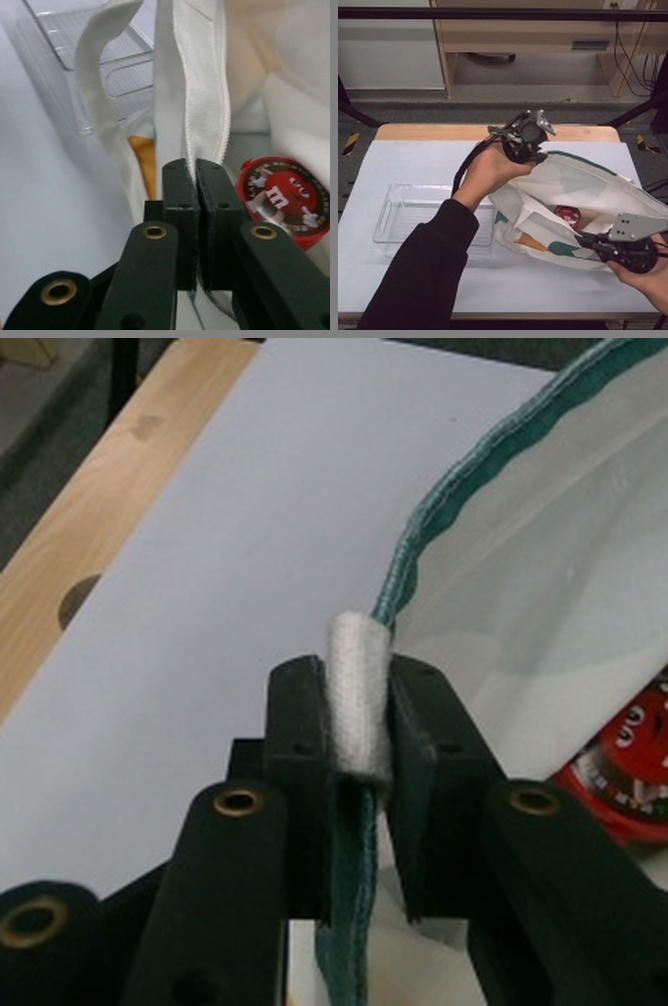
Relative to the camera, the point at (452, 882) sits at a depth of 82 millimeters.
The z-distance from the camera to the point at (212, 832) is 67 millimeters.
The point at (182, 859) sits 62 millimeters from the camera.
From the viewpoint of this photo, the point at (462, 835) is 80 millimeters away.
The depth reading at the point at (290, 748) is 81 millimeters.
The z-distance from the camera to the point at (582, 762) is 218 millimeters.
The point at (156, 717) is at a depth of 330 millimeters.
